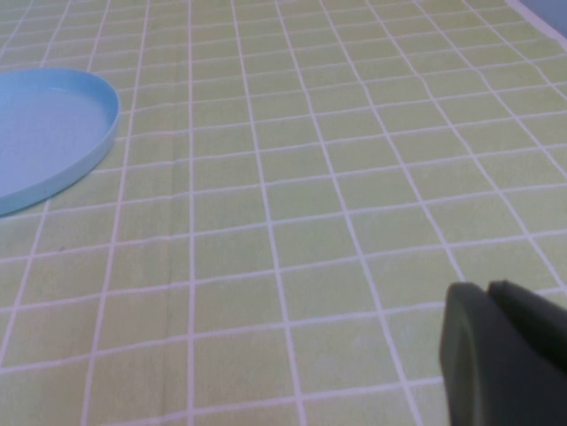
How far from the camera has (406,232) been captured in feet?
1.067

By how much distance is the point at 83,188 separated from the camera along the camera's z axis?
0.379 meters

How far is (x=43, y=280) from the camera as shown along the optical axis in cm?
31.6

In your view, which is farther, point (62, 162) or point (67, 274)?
point (62, 162)

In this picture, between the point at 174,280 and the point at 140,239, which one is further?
the point at 140,239

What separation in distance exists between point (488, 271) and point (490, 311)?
8.34 inches

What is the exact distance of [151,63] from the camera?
20.52 inches

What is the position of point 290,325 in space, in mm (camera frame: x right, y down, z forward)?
(4, 52, 280)

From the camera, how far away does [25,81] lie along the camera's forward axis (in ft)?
1.595

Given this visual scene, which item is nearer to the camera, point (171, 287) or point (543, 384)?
point (543, 384)

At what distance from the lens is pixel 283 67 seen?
496 millimetres

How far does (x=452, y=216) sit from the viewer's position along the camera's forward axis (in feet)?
1.096

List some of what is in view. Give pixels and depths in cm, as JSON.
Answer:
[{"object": "blue plate", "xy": [53, 133], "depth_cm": 43.5}]

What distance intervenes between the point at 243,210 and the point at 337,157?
0.085m

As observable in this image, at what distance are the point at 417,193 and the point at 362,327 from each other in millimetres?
115

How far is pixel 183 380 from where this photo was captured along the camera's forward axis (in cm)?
26.0

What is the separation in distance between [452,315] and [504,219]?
0.805 ft

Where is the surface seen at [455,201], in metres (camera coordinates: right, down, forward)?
(0.111, -0.015, 0.344)
